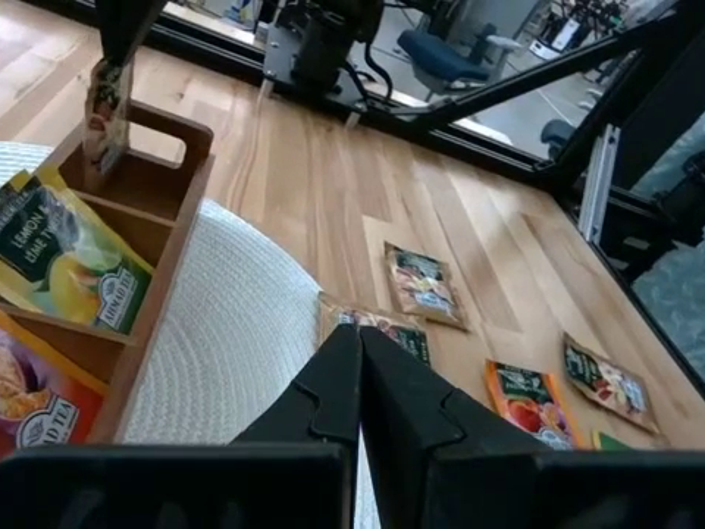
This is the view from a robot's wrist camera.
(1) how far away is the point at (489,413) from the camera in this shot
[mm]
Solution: about 68mm
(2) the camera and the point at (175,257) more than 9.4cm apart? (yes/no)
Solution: yes
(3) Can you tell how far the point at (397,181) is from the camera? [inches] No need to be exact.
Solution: about 20in
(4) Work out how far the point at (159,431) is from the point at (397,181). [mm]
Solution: about 366mm
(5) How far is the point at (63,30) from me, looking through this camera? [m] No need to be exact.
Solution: about 0.45m
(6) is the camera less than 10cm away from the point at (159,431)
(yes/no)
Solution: no
